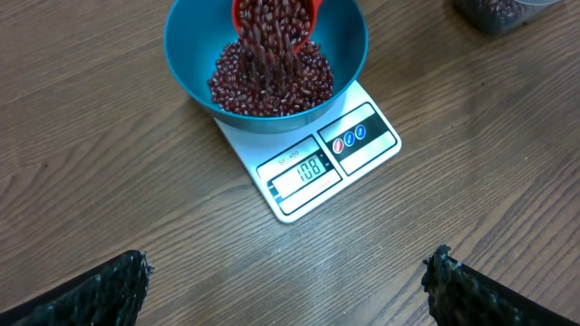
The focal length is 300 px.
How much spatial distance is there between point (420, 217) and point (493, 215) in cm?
7.7

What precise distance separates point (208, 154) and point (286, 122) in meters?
0.120

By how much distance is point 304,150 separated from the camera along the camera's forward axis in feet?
0.964

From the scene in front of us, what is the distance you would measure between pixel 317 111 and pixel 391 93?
156 millimetres

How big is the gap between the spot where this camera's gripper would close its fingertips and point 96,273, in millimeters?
53

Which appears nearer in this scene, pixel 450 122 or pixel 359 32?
pixel 359 32

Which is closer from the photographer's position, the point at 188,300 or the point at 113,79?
the point at 188,300

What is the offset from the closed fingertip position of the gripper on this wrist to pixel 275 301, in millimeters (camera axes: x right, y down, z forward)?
(-13, 90, 170)

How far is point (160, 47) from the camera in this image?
0.358 meters

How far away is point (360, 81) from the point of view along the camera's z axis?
1.145ft

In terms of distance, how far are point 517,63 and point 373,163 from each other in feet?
0.804

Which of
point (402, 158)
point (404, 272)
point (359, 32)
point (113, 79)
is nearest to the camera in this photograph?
point (359, 32)

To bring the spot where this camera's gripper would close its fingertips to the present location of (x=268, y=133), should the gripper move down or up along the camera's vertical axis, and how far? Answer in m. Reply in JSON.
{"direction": "up", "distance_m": 0.061}

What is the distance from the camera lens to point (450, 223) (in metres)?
0.294

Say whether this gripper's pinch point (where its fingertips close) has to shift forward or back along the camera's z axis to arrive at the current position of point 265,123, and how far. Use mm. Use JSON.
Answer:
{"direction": "forward", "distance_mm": 131}

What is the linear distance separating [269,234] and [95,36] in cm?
32.6

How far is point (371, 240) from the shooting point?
286mm

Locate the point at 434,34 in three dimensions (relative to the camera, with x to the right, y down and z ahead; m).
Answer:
(0.185, -0.167, 0.377)

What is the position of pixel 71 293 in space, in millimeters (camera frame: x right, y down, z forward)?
(-49, 29, 65)

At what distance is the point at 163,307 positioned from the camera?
0.261 meters

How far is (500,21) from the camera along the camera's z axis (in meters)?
0.353

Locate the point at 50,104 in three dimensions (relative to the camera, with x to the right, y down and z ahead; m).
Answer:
(-0.271, -0.067, 0.327)

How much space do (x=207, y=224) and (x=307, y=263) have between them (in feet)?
0.338

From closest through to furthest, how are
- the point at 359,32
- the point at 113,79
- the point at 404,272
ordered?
1. the point at 359,32
2. the point at 404,272
3. the point at 113,79

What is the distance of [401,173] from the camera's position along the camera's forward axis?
1.020 ft

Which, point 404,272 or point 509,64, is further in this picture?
point 509,64

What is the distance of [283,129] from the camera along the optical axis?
25.2 cm
